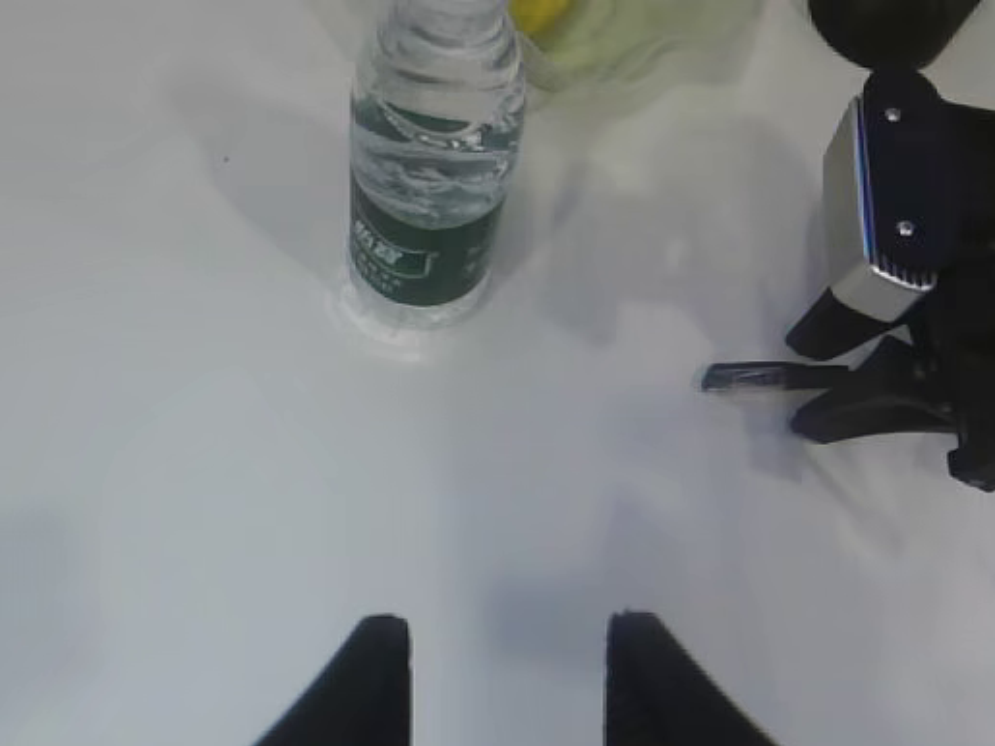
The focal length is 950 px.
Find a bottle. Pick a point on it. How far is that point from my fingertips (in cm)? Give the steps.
Where the fingertips would meet: at (511, 683), depth ≈ 12.0 cm
Bottle: at (439, 97), depth ≈ 28.6 cm
Ahead = object depth - fingertip depth = 28.6 - 12.0 = 16.6 cm
Right of the fingertips ≈ -1.8 cm
Down from the fingertips ≈ -13.2 cm
Total distance = √(ahead² + right² + down²) = √(16.6² + (-1.8)² + (-13.2)²) = 21.3 cm
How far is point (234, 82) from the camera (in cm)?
43.6
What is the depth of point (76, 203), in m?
0.401
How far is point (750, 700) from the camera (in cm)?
36.7
